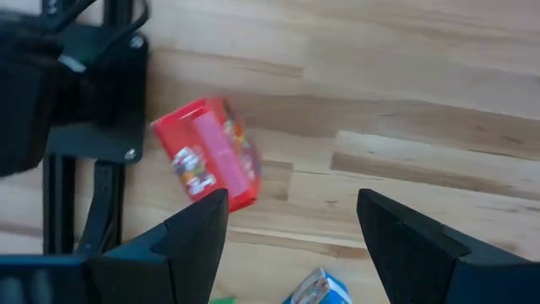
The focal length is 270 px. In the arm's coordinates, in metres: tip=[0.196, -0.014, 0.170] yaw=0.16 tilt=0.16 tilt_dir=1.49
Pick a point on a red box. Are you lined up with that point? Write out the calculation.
Red box: pixel (209, 158)
Where the gripper would land: (275, 139)
Offset right in the image ≈ -0.047 m
Offset up in the image ≈ 0.006 m (measured parallel to the ground, though from here the point appears below the landing spot)
Image right, in the arm's axes = (cos(yaw), sin(yaw)) = (cos(0.16), sin(0.16)) = (0.987, 0.159)
Image up, in the arm's axes = (-sin(yaw), cos(yaw)) = (-0.159, 0.987)
Move = offset right × image right + offset up × image up = -0.047 × (0.987, 0.159) + 0.006 × (-0.159, 0.987) = (-0.047, -0.002) m
Goal = tip + move = (0.196, -0.014) + (-0.047, -0.002) = (0.149, -0.016) m
Distance to move = √((-0.047)² + (-0.002)²) = 0.047 m
Lined up (within 0.02 m)? 0.047 ≥ 0.02, so no
